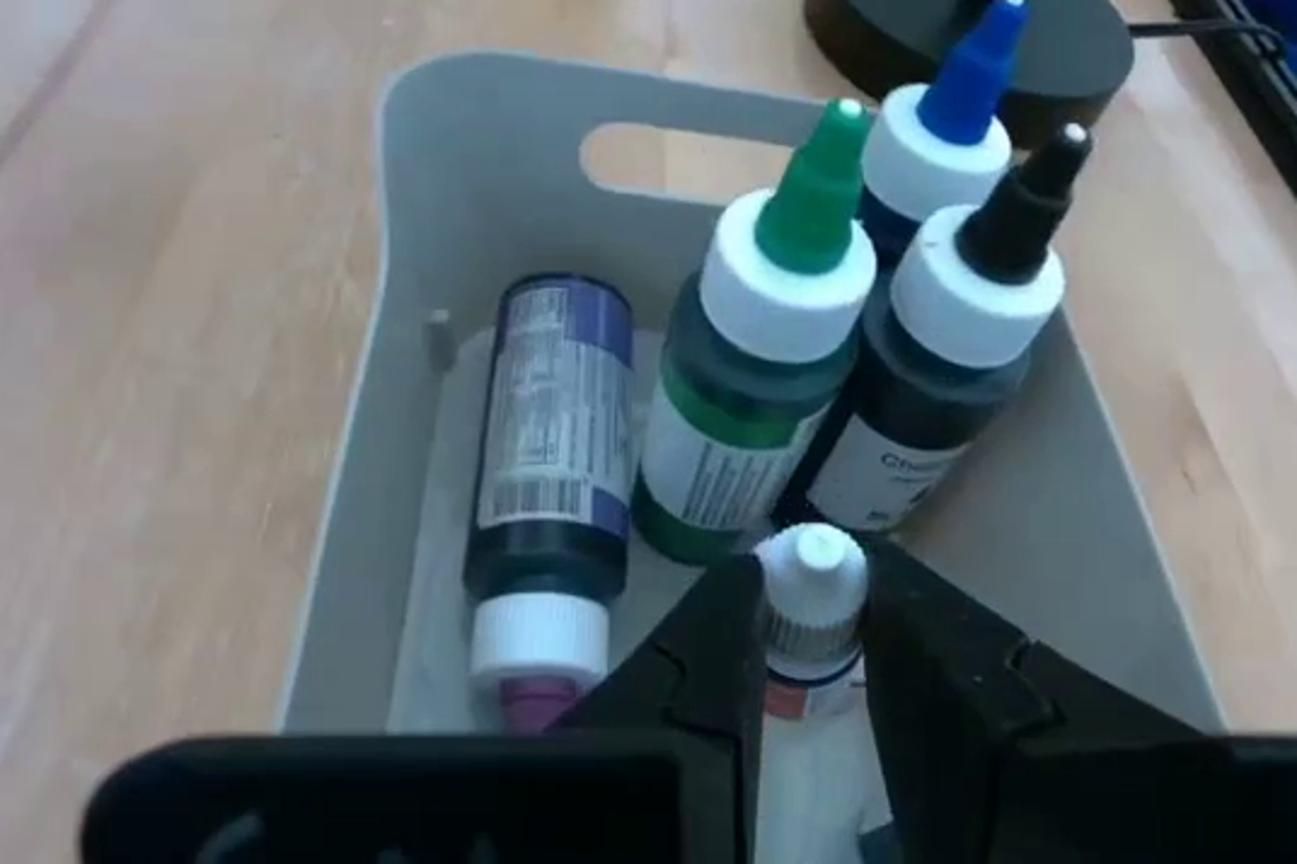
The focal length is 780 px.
- Is the small bottle at (x=761, y=330) small enough across to fit a 0.65 inches opening? Return a boolean.
= false
- Find the depth of the small bottle at (x=761, y=330). (in inches) No need to be exact. Just the number.
= 5
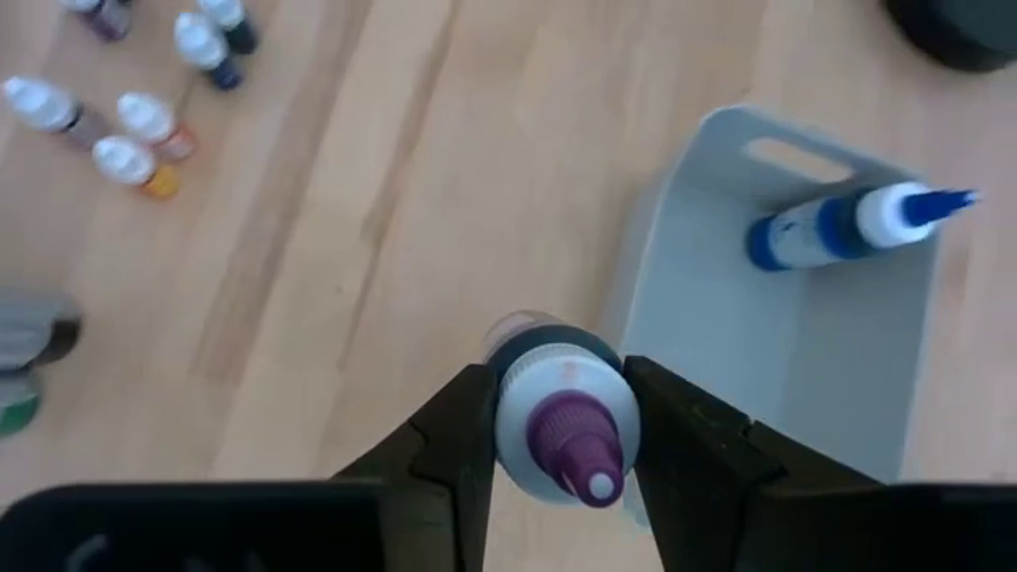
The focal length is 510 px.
- Is the blue-capped bottle at (x=835, y=229) small enough across to fit a 0.6 inches opening? Return a boolean.
= false
- Find the depth of the blue-capped bottle at (x=835, y=229). (in inches) No need to be exact. Just the number.
= 10
